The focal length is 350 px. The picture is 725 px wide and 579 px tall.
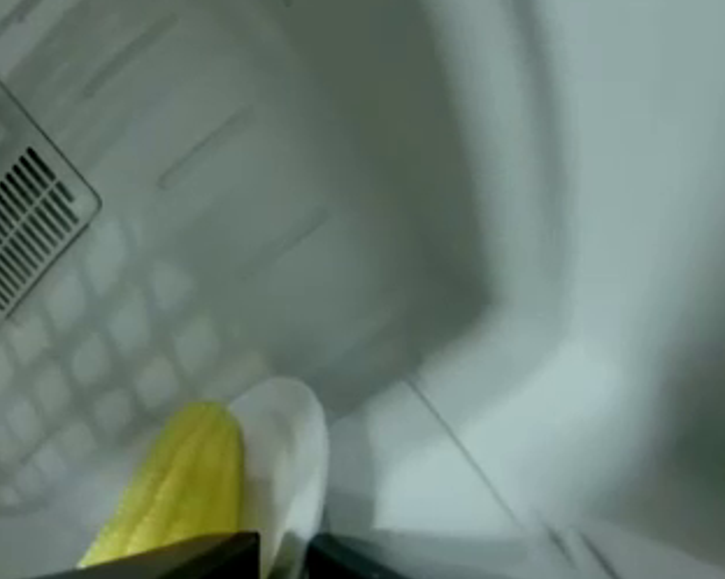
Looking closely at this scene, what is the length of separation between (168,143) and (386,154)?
0.326 ft

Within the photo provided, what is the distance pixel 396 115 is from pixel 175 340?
15.0 centimetres

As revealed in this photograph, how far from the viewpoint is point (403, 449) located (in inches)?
4.91

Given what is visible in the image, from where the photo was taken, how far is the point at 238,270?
0.17 metres

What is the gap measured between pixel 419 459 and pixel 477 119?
4.29 inches

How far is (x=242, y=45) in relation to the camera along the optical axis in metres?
0.14

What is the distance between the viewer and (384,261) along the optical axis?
188 millimetres

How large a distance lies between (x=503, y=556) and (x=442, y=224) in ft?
0.42

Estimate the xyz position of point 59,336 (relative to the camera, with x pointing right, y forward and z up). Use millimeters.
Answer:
(-165, 148, -18)

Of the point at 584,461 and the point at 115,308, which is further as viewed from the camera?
the point at 115,308

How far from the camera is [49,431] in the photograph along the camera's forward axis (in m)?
0.15

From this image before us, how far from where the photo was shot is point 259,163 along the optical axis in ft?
0.53

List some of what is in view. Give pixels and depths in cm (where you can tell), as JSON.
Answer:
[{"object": "plate", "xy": [291, 454]}, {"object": "corn", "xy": [170, 482], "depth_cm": 10.7}]

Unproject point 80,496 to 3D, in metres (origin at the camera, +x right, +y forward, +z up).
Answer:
(-0.195, 0.165, -0.139)

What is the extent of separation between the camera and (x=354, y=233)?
18.1cm

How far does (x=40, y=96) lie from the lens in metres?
0.12

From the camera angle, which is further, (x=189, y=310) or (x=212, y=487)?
(x=189, y=310)

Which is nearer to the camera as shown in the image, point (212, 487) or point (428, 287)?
point (212, 487)
